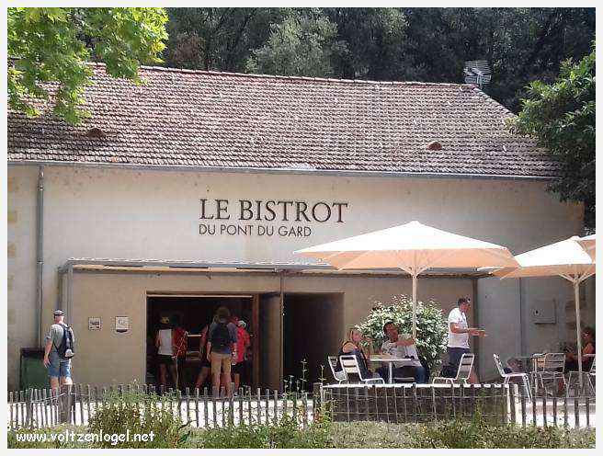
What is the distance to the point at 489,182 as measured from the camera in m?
22.4

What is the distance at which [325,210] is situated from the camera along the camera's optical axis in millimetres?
21672

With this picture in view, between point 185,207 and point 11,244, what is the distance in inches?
121

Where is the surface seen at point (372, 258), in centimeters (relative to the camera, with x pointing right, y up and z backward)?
(95, -41, -1584)

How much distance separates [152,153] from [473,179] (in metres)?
5.97

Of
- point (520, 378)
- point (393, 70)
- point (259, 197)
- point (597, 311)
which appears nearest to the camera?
point (597, 311)

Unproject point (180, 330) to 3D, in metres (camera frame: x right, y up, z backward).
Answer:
(-2.24, -1.90, -22.02)

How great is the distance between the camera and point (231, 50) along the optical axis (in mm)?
35875

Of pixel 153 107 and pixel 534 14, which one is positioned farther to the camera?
pixel 534 14

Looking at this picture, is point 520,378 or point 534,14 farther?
point 534,14

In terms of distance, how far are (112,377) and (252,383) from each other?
2.89 m

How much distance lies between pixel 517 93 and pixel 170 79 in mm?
13205

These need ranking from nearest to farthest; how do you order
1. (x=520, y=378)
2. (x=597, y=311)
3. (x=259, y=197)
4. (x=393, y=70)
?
(x=597, y=311)
(x=520, y=378)
(x=259, y=197)
(x=393, y=70)

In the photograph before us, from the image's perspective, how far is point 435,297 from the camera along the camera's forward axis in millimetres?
21938

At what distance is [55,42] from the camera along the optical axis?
63.0 feet

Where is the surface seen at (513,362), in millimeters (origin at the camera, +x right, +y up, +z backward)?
(3488, -2217, -19562)

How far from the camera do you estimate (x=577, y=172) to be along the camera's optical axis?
2167cm

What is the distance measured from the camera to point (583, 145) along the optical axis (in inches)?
842

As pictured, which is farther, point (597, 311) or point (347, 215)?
point (347, 215)

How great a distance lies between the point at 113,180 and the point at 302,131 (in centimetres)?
403

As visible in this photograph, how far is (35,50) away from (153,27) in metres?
2.18

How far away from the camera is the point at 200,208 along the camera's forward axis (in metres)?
21.2

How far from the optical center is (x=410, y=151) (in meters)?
22.4
